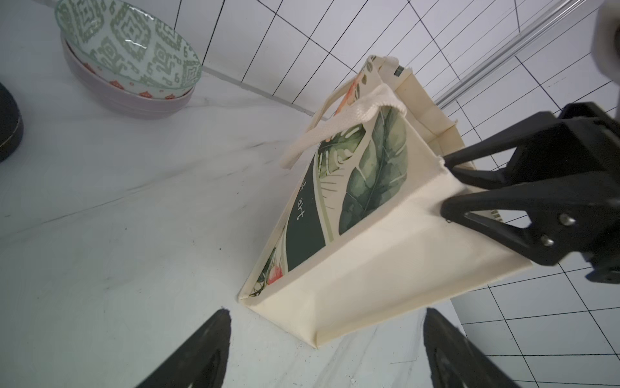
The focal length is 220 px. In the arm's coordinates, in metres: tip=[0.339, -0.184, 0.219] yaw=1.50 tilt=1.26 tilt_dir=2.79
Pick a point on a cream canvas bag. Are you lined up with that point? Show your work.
Cream canvas bag: at (365, 256)
Where the gripper would land if lowered straight down: (187, 356)
Error right in the picture ≈ 0.080 m
Error up in the picture ≈ 0.062 m
Picture right, in the arm's axes = (cos(yaw), sin(yaw)) = (cos(1.50), sin(1.50)) = (0.071, 0.997)
Picture up, in the arm's axes = (-sin(yaw), cos(yaw)) = (-0.997, 0.071)
Move = error right × picture right + error up × picture up = 0.080 × (0.071, 0.997) + 0.062 × (-0.997, 0.071) = (-0.056, 0.084) m
Target = tip + move = (0.339, -0.184) + (-0.056, 0.084) = (0.283, -0.100) m
Length of the move = √((-0.056)² + 0.084²) = 0.101 m
Lined up (within 0.02 m)? 0.101 ≥ 0.02, so no
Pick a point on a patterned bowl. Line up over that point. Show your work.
Patterned bowl: at (128, 47)
Where the gripper would land if lowered straight down: (187, 356)
Error right in the picture ≈ -0.182 m
Error up in the picture ≈ 0.275 m
Picture right, in the arm's axes = (cos(yaw), sin(yaw)) = (cos(1.50), sin(1.50)) = (0.071, 0.997)
Picture up, in the arm's axes = (-sin(yaw), cos(yaw)) = (-0.997, 0.071)
Move = error right × picture right + error up × picture up = -0.182 × (0.071, 0.997) + 0.275 × (-0.997, 0.071) = (-0.287, -0.162) m
Target = tip + move = (0.339, -0.184) + (-0.287, -0.162) = (0.052, -0.346) m
Length of the move = √((-0.287)² + (-0.162)²) = 0.330 m
Lined up already (within 0.02 m)? 0.330 ≥ 0.02, so no
